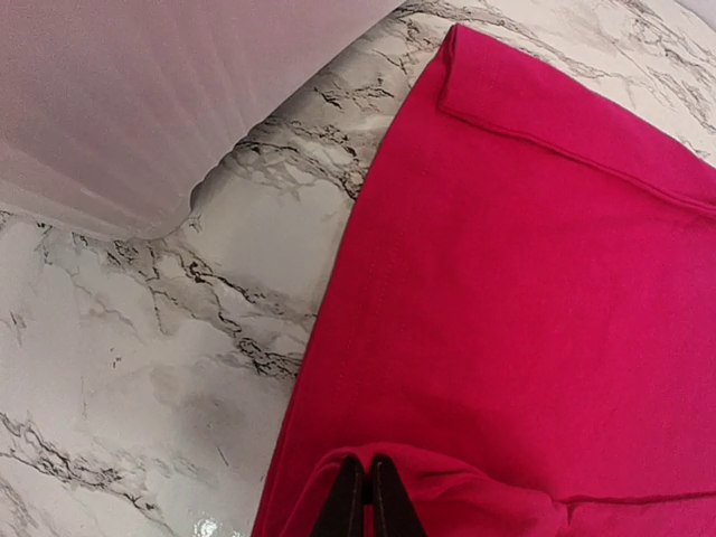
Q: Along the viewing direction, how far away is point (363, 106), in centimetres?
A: 15.7 centimetres.
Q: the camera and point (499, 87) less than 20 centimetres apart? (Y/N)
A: Y
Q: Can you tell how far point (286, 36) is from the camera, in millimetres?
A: 100 millimetres or so.
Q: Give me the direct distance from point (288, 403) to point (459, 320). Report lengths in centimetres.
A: Somewhere around 7.1 centimetres.
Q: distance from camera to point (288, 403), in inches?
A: It's about 5.2 inches away.
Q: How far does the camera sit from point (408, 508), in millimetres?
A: Its depth is about 67 millimetres.
